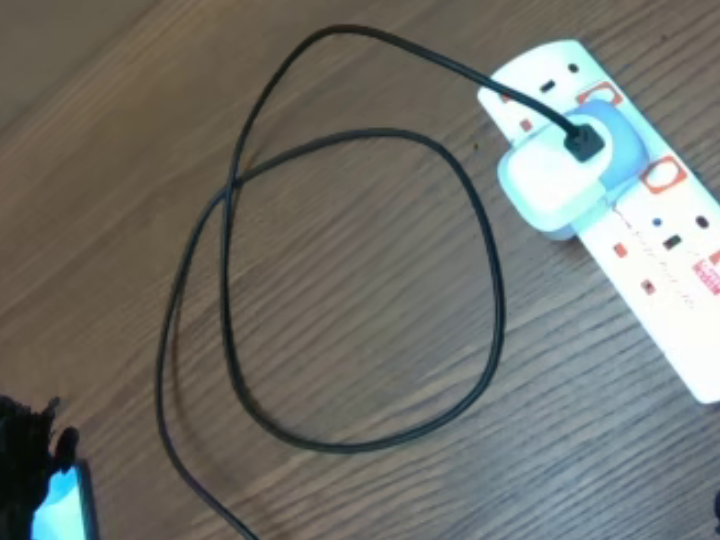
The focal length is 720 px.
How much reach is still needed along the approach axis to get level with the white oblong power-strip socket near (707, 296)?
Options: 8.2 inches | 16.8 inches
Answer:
8.2 inches
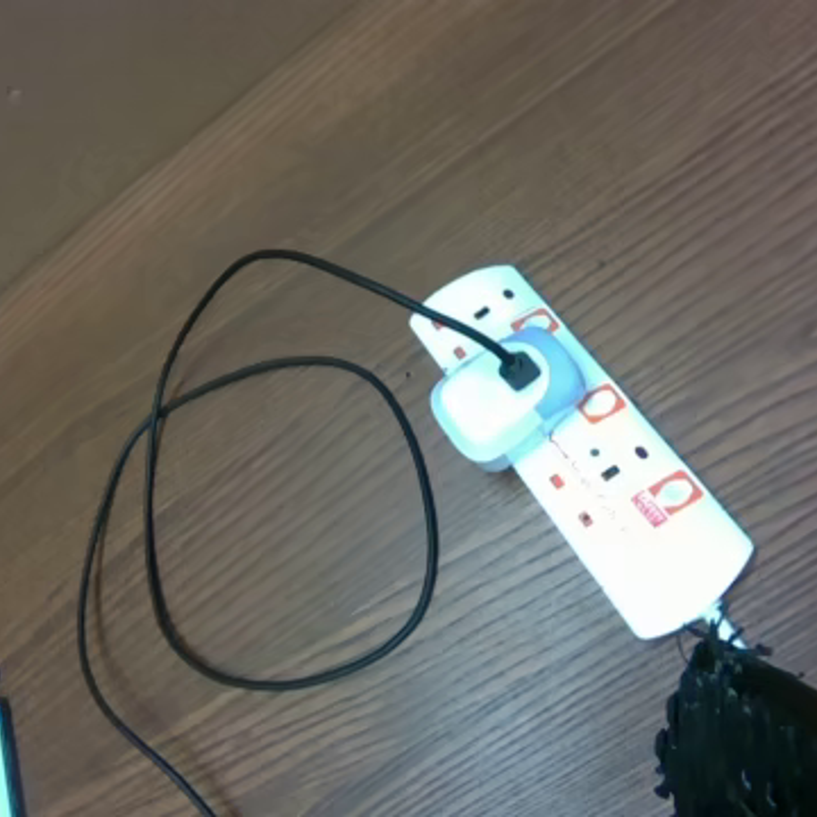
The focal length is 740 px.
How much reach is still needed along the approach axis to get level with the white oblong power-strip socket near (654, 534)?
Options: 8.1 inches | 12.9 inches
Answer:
8.1 inches
